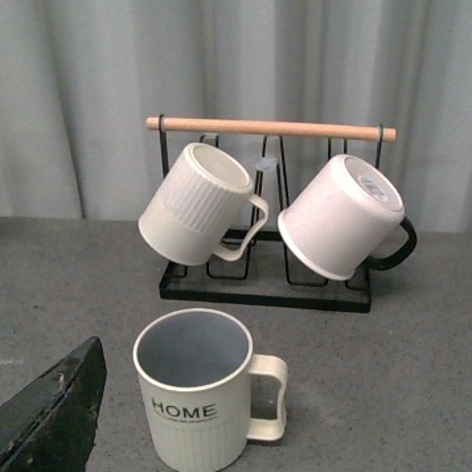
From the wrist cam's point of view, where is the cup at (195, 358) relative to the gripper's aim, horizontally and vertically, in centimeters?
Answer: left: 6.8, down: 23.4
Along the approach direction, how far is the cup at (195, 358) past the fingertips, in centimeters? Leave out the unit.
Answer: 24.4
